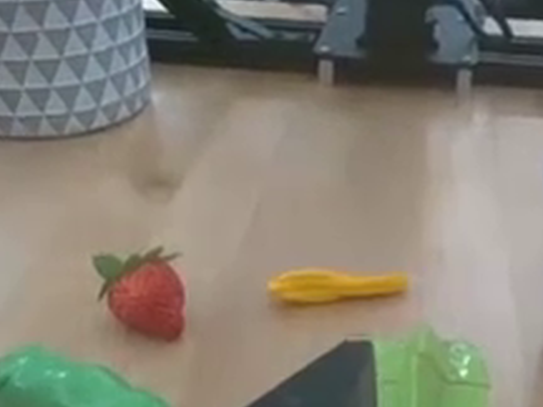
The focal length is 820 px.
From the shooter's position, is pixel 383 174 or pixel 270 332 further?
pixel 383 174

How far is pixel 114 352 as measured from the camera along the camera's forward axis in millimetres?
371

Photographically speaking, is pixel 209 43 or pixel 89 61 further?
pixel 209 43

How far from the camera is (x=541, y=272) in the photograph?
0.406m

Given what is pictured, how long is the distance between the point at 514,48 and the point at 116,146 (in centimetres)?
33.1

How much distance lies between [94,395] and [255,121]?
1.005 ft

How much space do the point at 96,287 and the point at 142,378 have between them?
0.073 metres

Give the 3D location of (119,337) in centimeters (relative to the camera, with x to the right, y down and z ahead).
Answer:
(-6.4, 6.0, 38.0)

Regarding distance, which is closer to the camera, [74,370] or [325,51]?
[74,370]

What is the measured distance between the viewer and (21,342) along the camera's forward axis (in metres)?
0.381

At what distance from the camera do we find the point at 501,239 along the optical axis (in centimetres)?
43.8

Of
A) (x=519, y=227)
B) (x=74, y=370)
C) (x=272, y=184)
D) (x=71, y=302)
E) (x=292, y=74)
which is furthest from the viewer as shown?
(x=292, y=74)

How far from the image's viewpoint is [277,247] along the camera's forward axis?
0.440m

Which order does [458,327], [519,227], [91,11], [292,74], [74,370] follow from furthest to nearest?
[292,74]
[91,11]
[519,227]
[458,327]
[74,370]

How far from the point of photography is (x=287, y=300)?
390 mm

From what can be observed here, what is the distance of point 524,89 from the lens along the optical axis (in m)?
0.636

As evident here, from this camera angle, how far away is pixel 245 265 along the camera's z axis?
16.82 inches

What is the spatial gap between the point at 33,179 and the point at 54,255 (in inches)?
3.55

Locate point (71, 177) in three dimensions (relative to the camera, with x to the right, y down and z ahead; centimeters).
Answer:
(-11.2, -1.4, 51.7)

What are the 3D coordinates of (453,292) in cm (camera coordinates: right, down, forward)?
(9.0, 4.4, 39.7)

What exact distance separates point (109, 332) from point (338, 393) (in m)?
0.309

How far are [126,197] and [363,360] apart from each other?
0.407 m

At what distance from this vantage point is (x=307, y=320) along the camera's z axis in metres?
0.383
